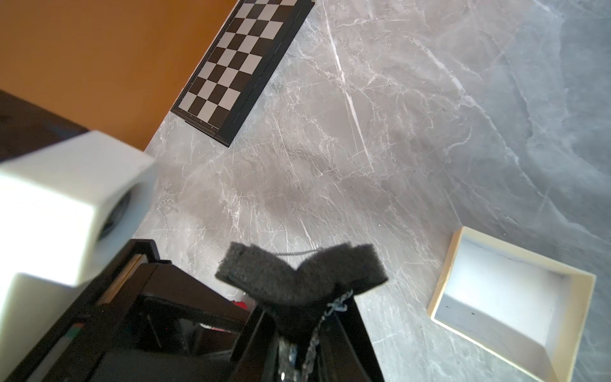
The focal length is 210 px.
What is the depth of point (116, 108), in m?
0.48
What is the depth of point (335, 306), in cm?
7.3
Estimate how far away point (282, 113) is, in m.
0.37
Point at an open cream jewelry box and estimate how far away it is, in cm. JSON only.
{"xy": [509, 304], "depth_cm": 19.5}
